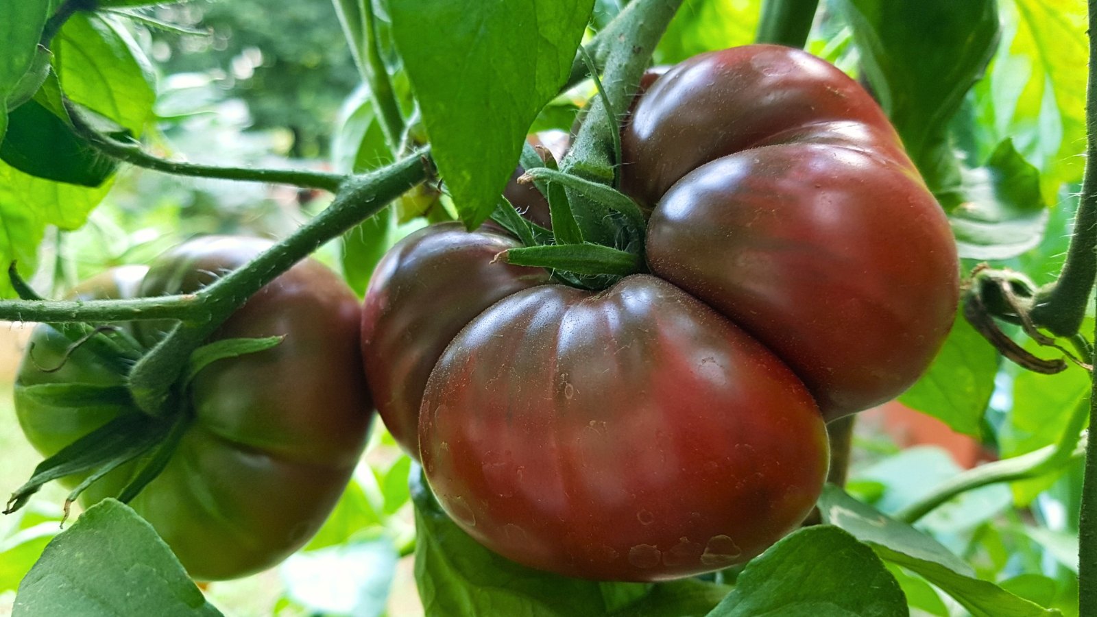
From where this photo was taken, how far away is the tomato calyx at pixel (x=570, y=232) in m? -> 0.217
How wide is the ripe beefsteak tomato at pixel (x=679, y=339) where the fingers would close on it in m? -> 0.102
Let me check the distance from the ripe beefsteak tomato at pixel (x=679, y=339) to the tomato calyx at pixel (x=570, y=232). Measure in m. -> 0.036
